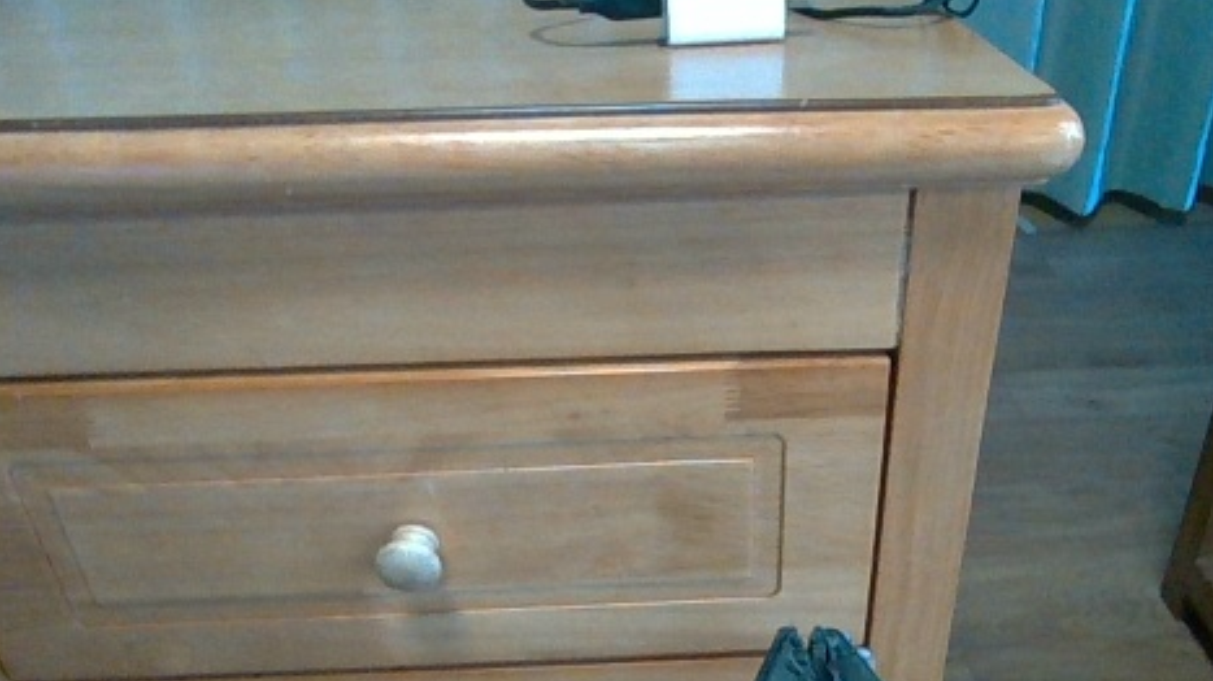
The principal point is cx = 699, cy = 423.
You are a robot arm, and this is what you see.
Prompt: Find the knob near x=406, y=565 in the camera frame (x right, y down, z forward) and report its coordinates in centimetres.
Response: -11.1, 5.4, 39.0

